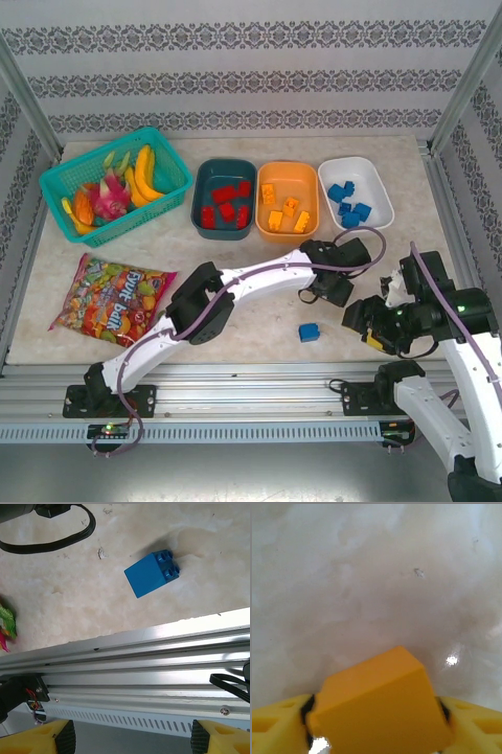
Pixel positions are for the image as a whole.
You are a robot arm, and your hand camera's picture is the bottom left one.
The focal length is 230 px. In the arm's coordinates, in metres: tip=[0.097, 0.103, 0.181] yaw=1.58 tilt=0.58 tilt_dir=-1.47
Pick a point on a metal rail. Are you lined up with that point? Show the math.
Metal rail: at (178, 649)
Where the gripper would land: (229, 609)
Error right in the picture ≈ -0.050 m
Error up in the picture ≈ -0.065 m
Picture right, in the arm's axes = (cos(yaw), sin(yaw)) = (cos(1.58), sin(1.58)) = (-0.009, 1.000)
Picture up, in the arm's axes = (-sin(yaw), cos(yaw)) = (-1.000, -0.009)
Move = error right × picture right + error up × picture up = -0.050 × (-0.009, 1.000) + (-0.065) × (-1.000, -0.009) = (0.065, -0.049) m
Target = tip + move = (0.097, 0.103) + (0.065, -0.049) = (0.162, 0.054) m
Distance to move = √(0.065² + (-0.049)²) = 0.081 m
Lined up (within 0.02 m)? 0.081 ≥ 0.02, so no
